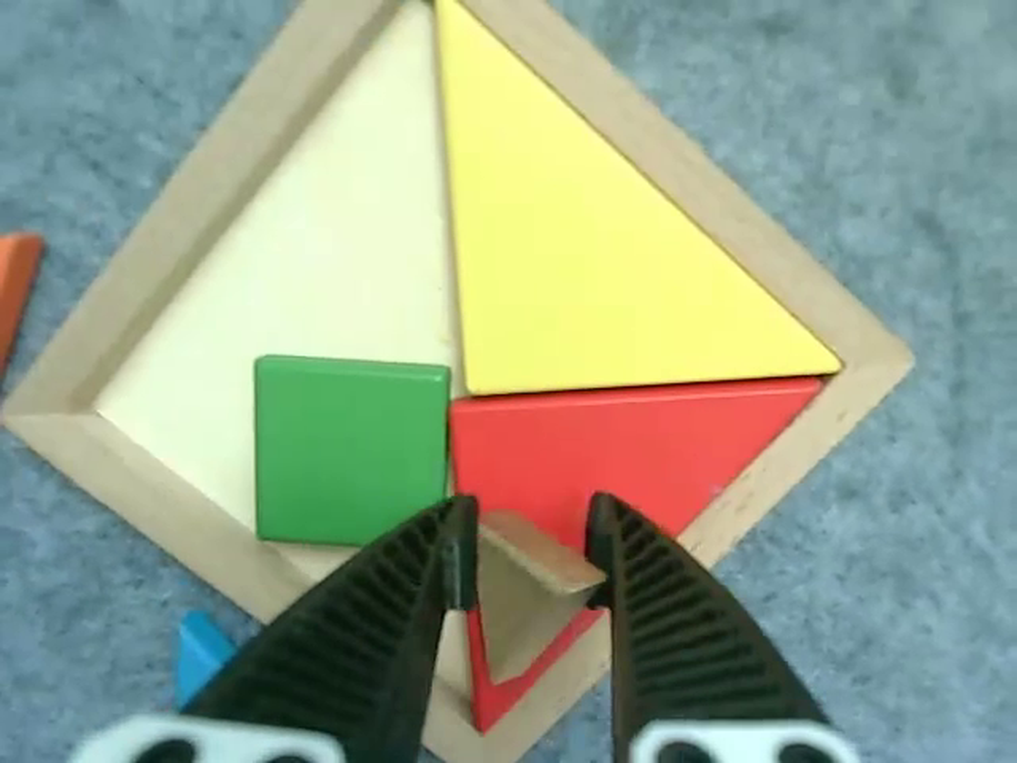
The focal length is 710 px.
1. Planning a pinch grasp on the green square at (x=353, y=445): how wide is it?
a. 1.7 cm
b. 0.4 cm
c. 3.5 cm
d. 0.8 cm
c
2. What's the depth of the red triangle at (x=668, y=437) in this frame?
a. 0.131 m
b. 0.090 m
a
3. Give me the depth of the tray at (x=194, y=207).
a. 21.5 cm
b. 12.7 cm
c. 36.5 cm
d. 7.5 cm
b
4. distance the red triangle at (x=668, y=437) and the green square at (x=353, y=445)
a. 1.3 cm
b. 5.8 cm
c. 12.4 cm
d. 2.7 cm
b
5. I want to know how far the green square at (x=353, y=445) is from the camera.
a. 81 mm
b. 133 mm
b
